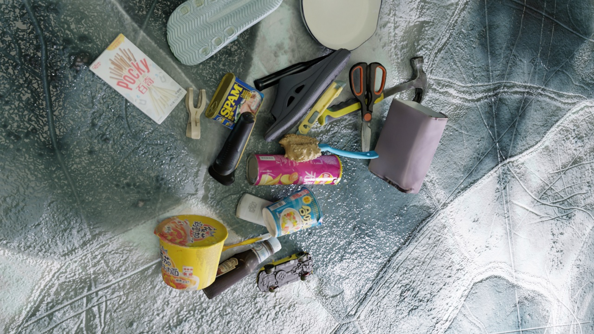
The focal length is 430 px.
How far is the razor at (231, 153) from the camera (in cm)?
86.6
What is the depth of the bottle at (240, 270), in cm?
94.7
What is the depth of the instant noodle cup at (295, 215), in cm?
94.7
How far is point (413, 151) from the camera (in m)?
0.98
